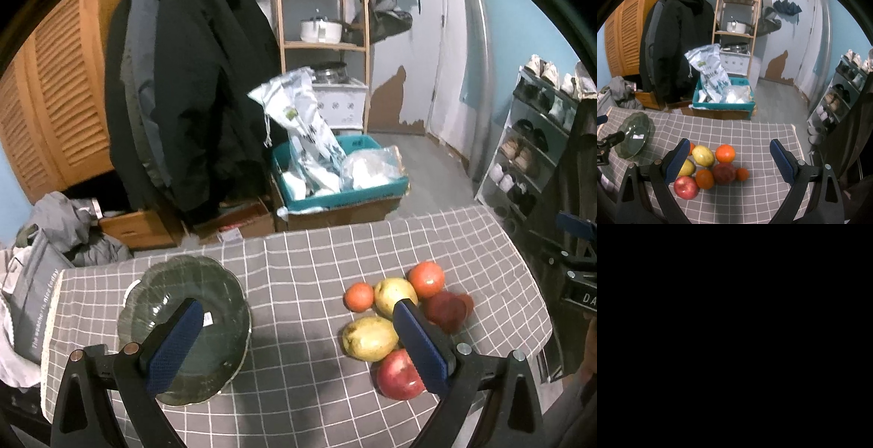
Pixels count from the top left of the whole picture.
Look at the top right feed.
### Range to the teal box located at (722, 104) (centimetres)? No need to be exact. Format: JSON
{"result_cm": 56}

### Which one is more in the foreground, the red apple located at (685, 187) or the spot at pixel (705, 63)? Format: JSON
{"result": "red apple located at (685, 187)"}

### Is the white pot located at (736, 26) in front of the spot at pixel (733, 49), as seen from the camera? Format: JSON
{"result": true}

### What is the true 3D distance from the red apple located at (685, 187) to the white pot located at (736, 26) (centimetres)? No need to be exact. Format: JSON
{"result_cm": 89}

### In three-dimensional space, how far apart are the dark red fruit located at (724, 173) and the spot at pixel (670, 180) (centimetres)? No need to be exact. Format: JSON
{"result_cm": 22}

